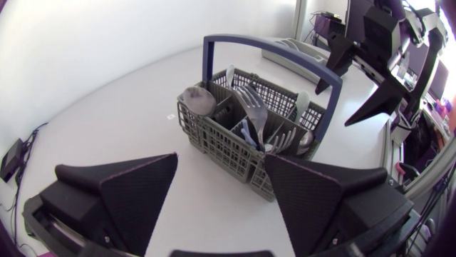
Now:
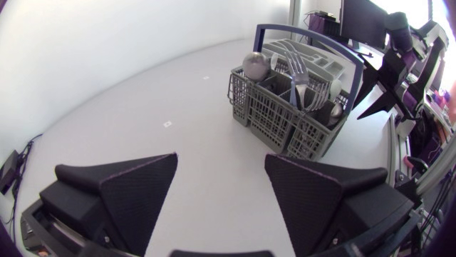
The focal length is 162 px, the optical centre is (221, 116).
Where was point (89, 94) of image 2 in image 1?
[95, 86]
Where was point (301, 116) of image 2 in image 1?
moved
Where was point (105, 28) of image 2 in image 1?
[112, 22]
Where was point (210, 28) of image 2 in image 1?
[215, 24]
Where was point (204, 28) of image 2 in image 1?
[210, 25]
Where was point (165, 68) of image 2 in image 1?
[170, 63]
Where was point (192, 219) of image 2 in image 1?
[189, 205]
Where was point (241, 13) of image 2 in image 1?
[247, 11]
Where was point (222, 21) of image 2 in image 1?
[228, 18]
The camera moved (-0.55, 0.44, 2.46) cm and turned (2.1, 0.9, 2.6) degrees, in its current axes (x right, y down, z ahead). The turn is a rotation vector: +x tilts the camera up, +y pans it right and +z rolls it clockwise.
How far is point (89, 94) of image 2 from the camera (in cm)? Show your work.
Same point in image 1: (95, 86)
Lens distortion: too large to triangulate
Depth by eye ≈ 48.8 cm
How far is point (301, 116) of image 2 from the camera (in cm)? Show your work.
Same point in image 1: it moved, so can't triangulate
Depth by eye ≈ 22.9 cm
